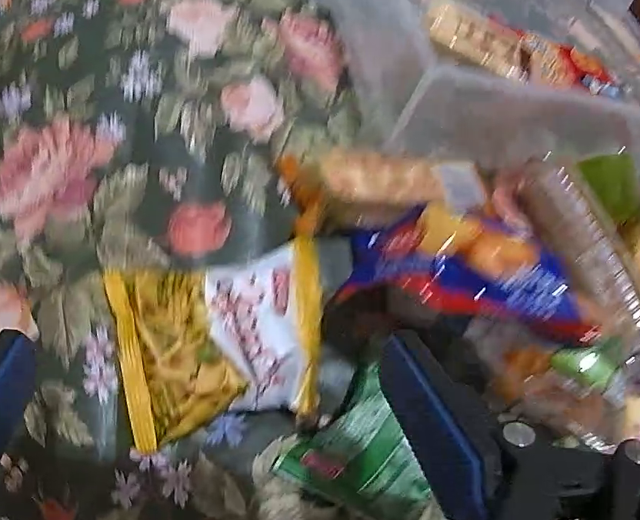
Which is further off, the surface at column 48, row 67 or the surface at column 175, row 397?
The surface at column 48, row 67 is deeper.
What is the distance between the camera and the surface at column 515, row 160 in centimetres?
Looks like 24.6 centimeters.
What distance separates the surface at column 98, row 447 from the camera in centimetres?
It's 14.2 centimeters away.
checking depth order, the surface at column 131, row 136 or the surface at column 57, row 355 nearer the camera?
The surface at column 57, row 355 is nearer the lens.
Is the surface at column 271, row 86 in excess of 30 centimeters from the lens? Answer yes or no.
no
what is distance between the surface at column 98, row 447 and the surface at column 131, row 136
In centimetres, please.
Just about 13.4 centimeters.
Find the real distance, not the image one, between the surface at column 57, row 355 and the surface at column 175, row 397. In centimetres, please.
My estimate is 5.0 centimeters.
